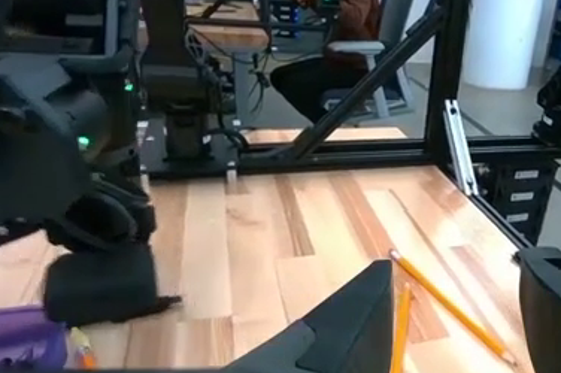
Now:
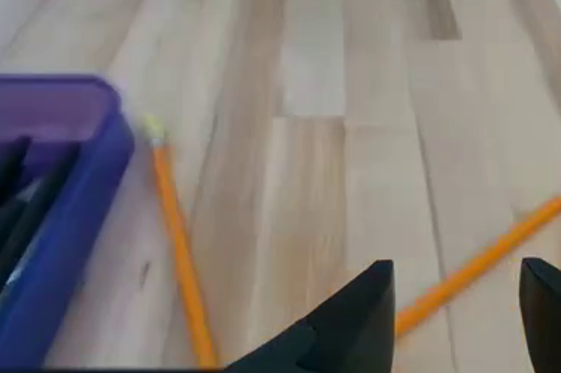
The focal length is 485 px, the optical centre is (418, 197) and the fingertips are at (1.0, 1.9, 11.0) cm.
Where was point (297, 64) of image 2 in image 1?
[194, 284]
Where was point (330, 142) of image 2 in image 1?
[222, 333]
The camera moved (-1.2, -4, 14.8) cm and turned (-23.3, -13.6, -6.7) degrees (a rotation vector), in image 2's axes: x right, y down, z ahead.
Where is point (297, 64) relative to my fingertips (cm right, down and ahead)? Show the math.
Match in image 1: (194, 284)
Lens distortion: small, but the parallax is too slight for a reliable depth
Depth ≈ 32.9 cm
Right of the camera = (x - centre x) × depth / focal length = (297 - 418) × 32.9 / 485 = -8.2 cm
Down from the camera = (y - centre y) × depth / focal length = (64 - 197) × 32.9 / 485 = -9.0 cm
From the fingertips = (right, down, depth) - fingertips = (-8.2, -9.0, 32.9) - (1.0, 1.9, 11.0) = (-9.2, -10.9, 21.9) cm
Between the fingers? no
